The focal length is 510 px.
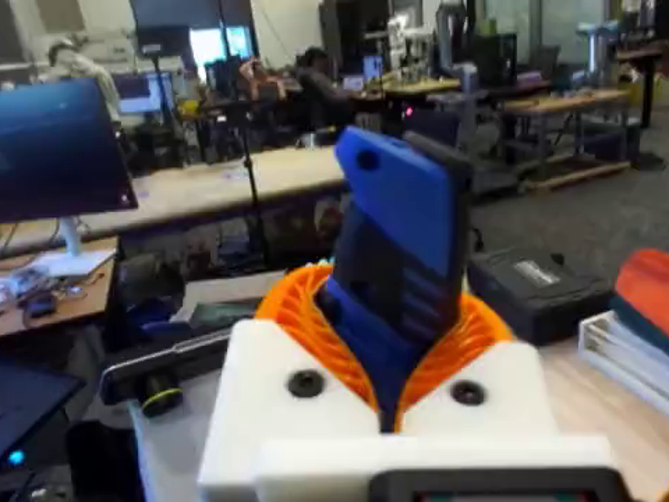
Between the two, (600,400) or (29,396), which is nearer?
(600,400)

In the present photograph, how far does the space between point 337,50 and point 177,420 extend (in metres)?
5.148

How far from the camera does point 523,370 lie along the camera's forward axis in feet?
0.400

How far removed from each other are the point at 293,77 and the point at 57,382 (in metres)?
3.968

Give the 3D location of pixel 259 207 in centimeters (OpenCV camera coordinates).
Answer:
(-21.9, -13.2, 154.4)

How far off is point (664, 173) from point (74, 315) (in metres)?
4.195

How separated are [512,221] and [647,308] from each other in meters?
2.840

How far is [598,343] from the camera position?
685 millimetres

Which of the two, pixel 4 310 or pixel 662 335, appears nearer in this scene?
pixel 662 335

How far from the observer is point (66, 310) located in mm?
1103

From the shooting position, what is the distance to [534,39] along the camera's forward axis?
480.6 centimetres

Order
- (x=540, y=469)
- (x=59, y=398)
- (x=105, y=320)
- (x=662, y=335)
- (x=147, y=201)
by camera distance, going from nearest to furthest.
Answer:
(x=540, y=469), (x=662, y=335), (x=59, y=398), (x=105, y=320), (x=147, y=201)

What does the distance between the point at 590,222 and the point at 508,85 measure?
1.630 metres

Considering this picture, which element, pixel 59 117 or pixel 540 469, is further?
pixel 59 117

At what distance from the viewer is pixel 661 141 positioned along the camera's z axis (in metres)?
4.607

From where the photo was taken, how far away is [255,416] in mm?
109

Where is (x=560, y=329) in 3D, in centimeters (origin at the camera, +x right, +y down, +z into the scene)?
(34.2, 11.9, 74.7)

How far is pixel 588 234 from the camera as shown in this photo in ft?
9.752

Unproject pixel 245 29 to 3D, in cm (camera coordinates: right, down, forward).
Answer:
(-77.7, -196.2, 457.6)

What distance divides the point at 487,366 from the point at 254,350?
57 mm

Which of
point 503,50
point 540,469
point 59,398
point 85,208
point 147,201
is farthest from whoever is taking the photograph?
point 503,50

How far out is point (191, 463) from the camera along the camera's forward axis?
0.880ft

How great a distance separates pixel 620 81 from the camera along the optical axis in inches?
190.80
